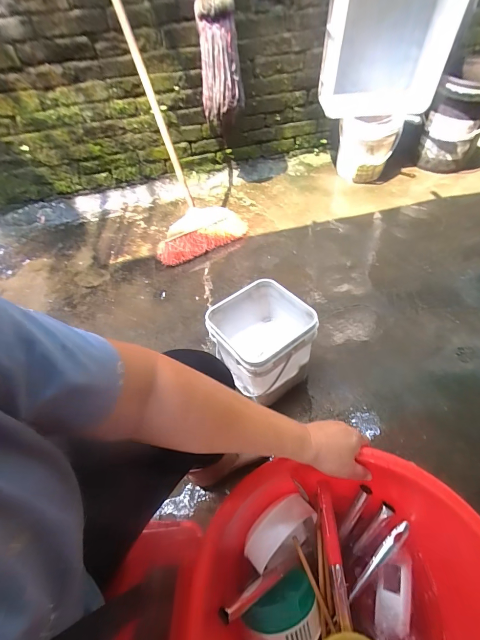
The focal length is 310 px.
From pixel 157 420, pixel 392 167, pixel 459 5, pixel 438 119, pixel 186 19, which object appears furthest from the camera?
pixel 392 167

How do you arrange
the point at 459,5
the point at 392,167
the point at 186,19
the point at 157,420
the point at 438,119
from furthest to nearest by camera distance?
the point at 392,167 → the point at 438,119 → the point at 186,19 → the point at 459,5 → the point at 157,420

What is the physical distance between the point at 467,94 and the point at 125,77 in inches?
51.28

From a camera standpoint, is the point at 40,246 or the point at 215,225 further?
the point at 40,246

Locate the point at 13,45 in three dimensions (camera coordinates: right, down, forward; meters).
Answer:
(-0.731, -0.887, 1.118)

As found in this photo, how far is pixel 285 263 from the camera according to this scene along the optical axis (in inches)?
48.68

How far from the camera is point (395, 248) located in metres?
1.245

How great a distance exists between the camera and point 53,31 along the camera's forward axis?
112.3cm

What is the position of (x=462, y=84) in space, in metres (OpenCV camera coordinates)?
(0.852, -0.895, 1.183)

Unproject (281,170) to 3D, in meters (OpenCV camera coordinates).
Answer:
(0.217, -0.760, 1.629)

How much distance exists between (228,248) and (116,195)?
2.027 feet

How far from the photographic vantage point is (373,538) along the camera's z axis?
19.12 inches

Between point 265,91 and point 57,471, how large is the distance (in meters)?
1.569

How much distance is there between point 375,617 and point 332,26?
168.8 cm

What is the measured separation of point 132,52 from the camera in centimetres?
108.3

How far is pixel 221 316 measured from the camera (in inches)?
33.09

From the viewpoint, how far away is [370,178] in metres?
1.483

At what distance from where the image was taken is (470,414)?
75.8 cm

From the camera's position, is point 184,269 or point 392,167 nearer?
point 184,269

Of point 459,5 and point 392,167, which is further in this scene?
point 392,167

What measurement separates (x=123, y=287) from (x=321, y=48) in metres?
1.215

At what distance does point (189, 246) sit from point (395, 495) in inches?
42.60

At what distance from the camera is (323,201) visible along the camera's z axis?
1486mm
